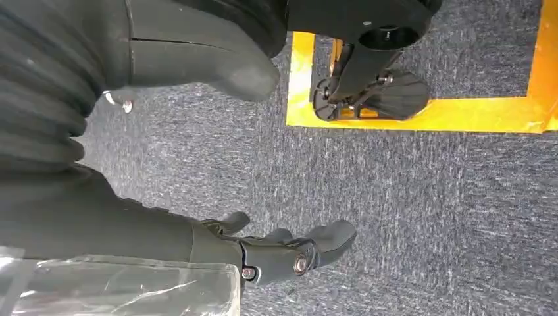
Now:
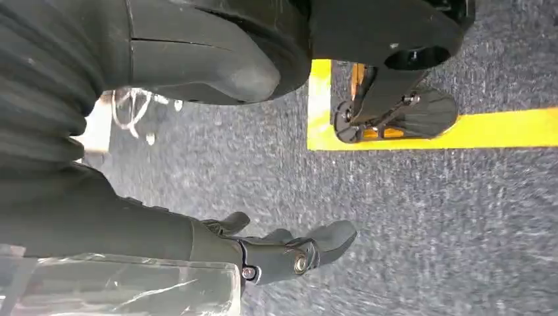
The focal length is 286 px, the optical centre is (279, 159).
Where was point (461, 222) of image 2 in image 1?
[423, 199]
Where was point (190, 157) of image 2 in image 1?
[169, 128]
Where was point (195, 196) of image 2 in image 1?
[173, 167]
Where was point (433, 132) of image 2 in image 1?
[405, 114]
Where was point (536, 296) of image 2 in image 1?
[479, 265]
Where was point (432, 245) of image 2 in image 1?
[396, 220]
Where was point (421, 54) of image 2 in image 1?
[393, 35]
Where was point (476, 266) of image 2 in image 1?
[432, 240]
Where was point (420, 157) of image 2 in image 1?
[392, 138]
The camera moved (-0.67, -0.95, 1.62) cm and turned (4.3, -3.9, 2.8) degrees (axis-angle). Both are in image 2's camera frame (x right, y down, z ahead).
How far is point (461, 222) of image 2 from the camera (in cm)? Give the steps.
Same point in image 1: (423, 199)
Lens distortion: small
With the camera's turn undone = (423, 199) rotated by (-4.3, 3.9, -2.8) degrees = (453, 215)
Shift in x = 453 − 461 = -8 px, too small to triangulate
Depth by eye ≈ 53.4 cm
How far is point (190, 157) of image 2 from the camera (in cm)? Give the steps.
Same point in image 1: (169, 128)
Lens distortion: small
With the camera's turn undone = (169, 128) rotated by (-4.3, 3.9, -2.8) degrees = (190, 155)
Shift in y = 155 − 157 = -2 px, too small to triangulate
Depth by eye ≈ 103.6 cm
